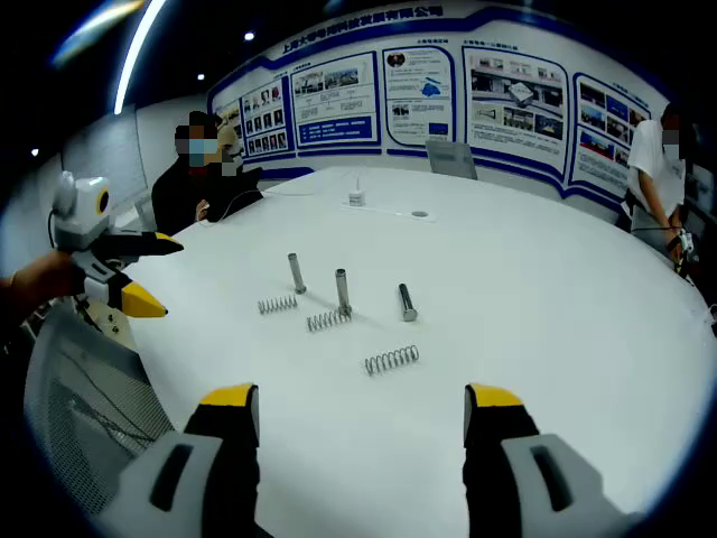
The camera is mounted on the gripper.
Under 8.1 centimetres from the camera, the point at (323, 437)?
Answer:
No.
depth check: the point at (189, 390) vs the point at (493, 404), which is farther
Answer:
The point at (189, 390).
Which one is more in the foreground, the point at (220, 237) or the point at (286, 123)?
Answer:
The point at (220, 237).
